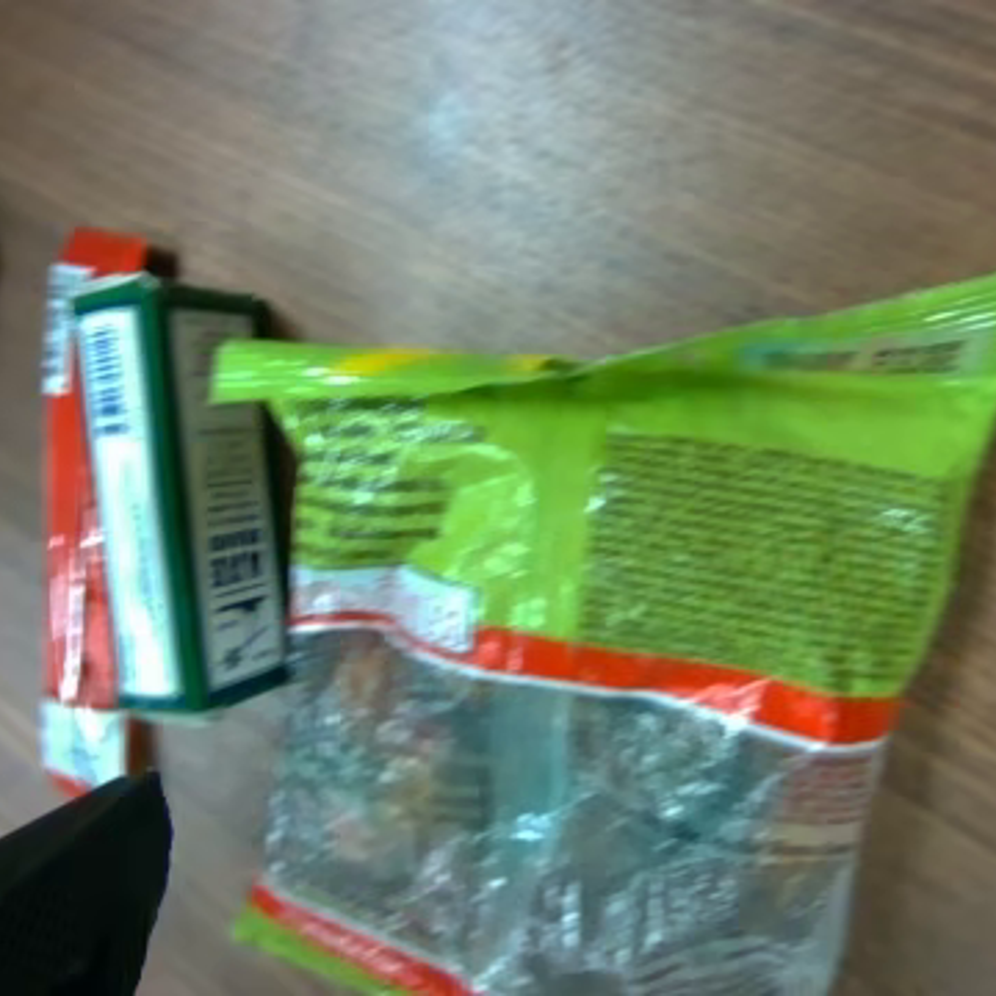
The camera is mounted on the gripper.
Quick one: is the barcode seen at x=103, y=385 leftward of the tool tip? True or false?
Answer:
true
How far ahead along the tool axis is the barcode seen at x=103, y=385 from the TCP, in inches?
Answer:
4.2
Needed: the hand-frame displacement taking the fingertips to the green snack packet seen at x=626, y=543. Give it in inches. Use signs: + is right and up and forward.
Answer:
(0.2, 0.0, 2.4)
